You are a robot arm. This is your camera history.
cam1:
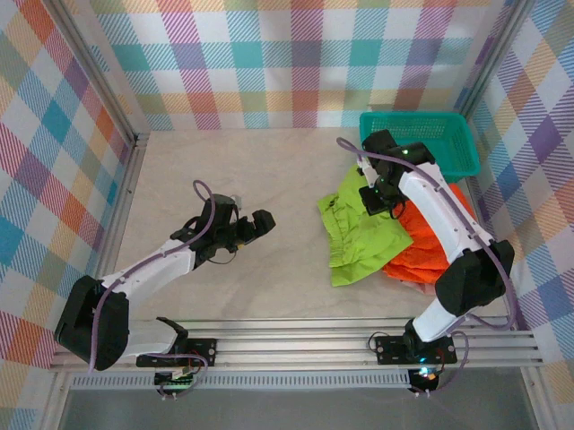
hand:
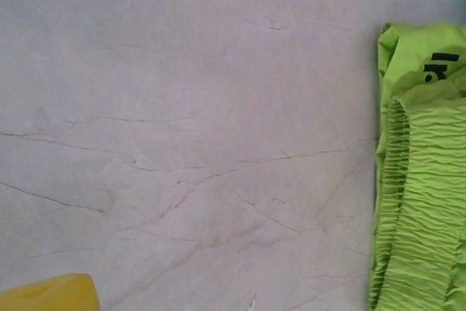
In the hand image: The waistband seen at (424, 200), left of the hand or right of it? right
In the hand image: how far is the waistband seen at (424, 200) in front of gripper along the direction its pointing ~166 mm
